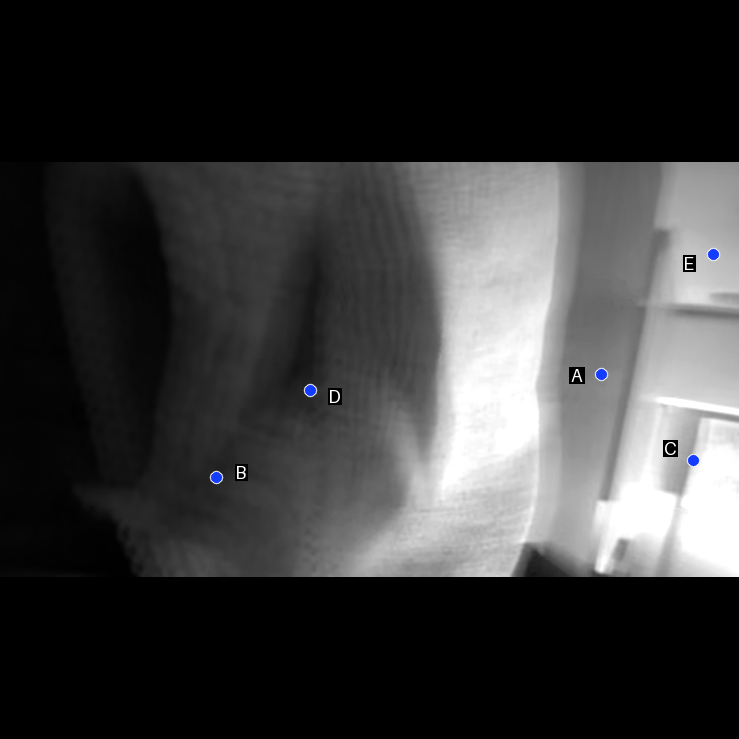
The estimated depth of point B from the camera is 0.080m.
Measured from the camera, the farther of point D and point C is point C.
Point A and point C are 2.744m apart.
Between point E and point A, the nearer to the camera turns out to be point A.
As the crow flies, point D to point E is 1.514m.
